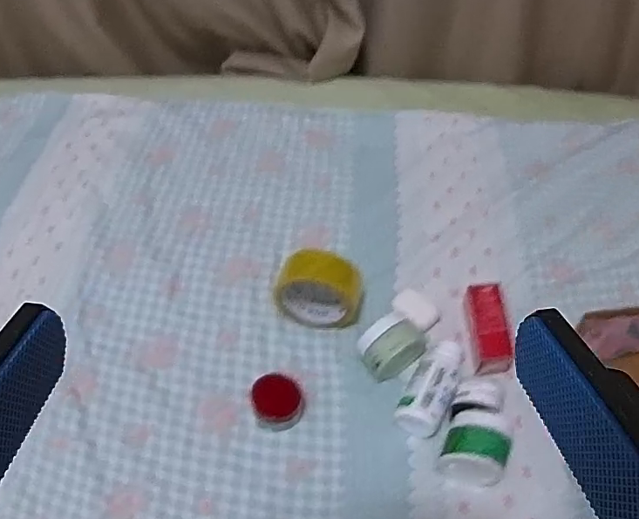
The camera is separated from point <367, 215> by 79.2 centimeters.
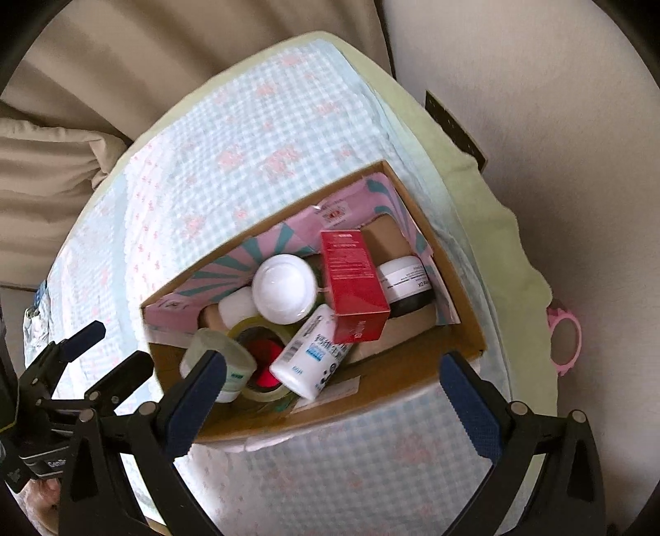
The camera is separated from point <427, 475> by 21.5 centimeters.
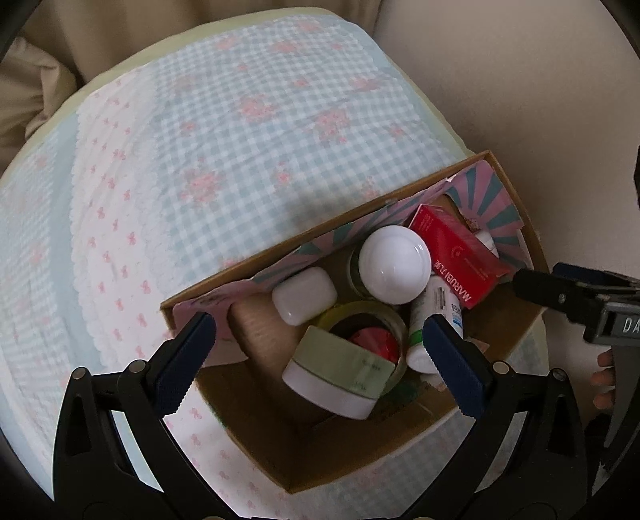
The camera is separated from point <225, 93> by 28.8 centimeters.
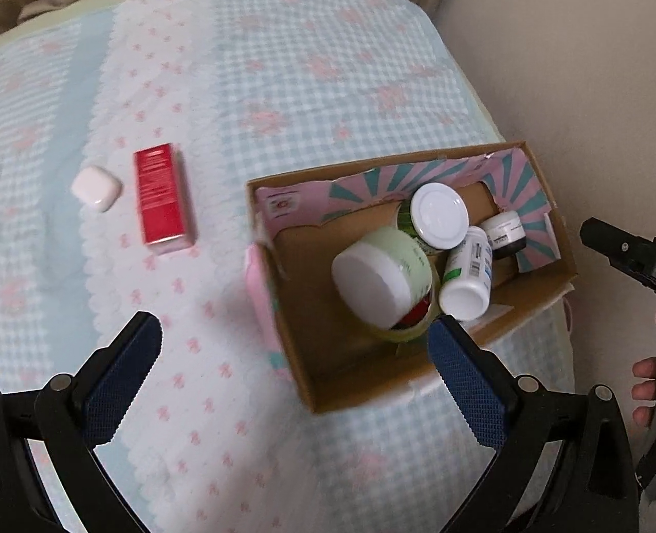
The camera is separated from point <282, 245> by 31.7 centimeters.
